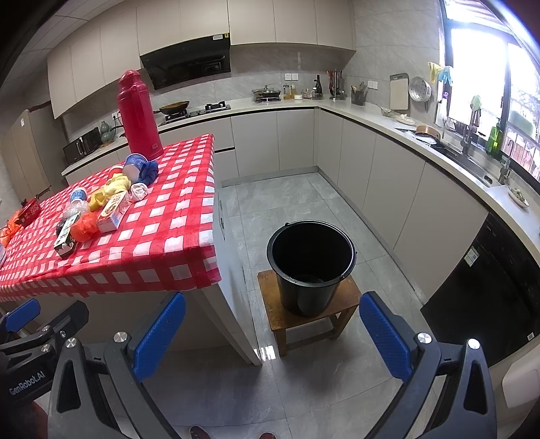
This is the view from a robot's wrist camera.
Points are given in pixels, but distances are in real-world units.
The vector from the point at [278, 323] to the point at [344, 288] has a length of twenty-seven centimetres.
In camera coordinates, the point at [274, 80] has a depth of one hundred ninety-five centimetres.
From the camera's viewpoint, the farther of the point at [319, 216] and the point at [367, 157] is the point at [319, 216].
The 3D distance between the point at [319, 216] and the point at [367, 157] comes to sixty-five centimetres.
Going straight from the point at [251, 319] to the point at [299, 187] covers one hundred forty-five centimetres.
Of the point at [344, 288] and the point at [251, 319], the lower depth value goes to the point at [344, 288].
